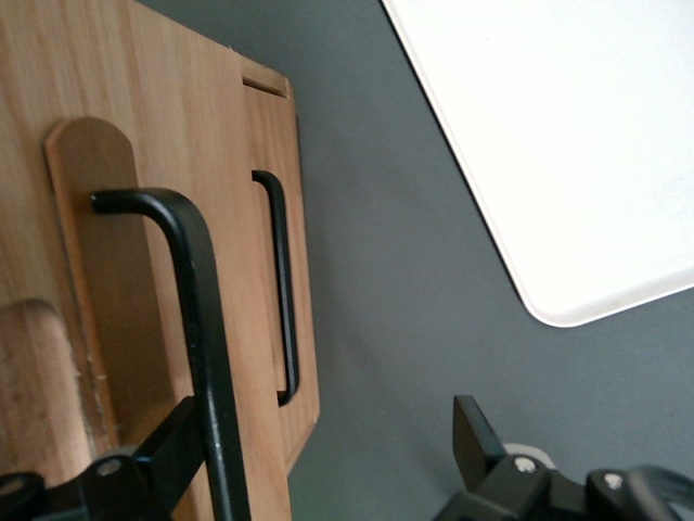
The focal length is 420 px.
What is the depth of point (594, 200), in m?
0.343
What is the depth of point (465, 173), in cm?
36.1
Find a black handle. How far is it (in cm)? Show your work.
Position in the image: (273, 187)
Edges: (267, 171), (292, 398)
Apparent size = sqrt((292 - 267)^2 + (398 - 171)^2) = 228 px
Physical size: about 16.2 cm
Distance = focal length * physical size / apparent size = 420 * 16.2 / 228 = 29.8 cm
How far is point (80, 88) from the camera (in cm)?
13.8
